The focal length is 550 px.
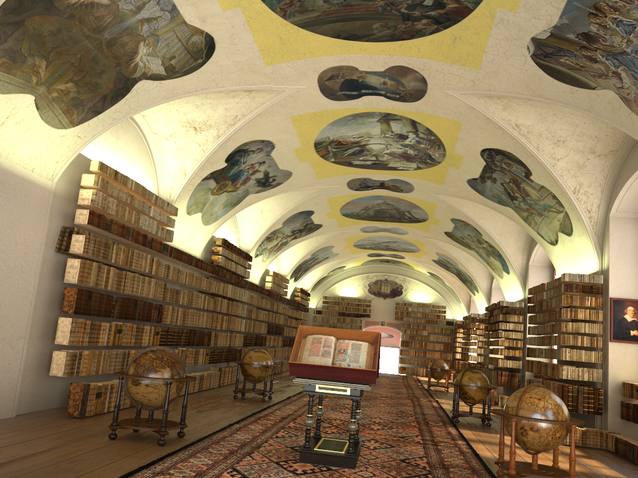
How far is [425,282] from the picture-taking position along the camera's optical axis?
3860 cm

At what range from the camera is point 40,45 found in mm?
8189

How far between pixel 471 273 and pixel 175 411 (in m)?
19.9

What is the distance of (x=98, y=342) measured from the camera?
1094 centimetres

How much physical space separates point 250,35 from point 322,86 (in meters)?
2.65

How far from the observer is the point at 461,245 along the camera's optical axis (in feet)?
82.0

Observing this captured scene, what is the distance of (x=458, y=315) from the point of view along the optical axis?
37928 mm

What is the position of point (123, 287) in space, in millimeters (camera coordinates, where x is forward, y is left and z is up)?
(11786, 4181, -795)

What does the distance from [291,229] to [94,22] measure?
15902 mm

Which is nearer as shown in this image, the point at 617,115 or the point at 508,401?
the point at 508,401

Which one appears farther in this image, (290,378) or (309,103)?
(290,378)

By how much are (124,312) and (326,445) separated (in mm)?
5855

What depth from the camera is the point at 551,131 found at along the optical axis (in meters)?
12.2

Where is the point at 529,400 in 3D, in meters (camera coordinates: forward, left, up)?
(7.77, -2.97, -2.12)

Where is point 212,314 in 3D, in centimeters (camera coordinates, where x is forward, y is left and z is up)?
(1774, 341, -208)

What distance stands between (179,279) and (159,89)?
5.68m

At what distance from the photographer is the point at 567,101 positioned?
399 inches

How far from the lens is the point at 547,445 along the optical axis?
764cm

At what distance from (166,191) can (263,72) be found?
15.7 feet

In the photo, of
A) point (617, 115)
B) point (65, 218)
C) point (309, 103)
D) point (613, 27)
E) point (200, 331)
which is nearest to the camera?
point (613, 27)

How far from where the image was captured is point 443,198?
19.7 meters

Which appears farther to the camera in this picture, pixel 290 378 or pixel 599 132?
pixel 290 378

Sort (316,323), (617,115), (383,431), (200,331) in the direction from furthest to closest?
(316,323) > (200,331) > (383,431) > (617,115)
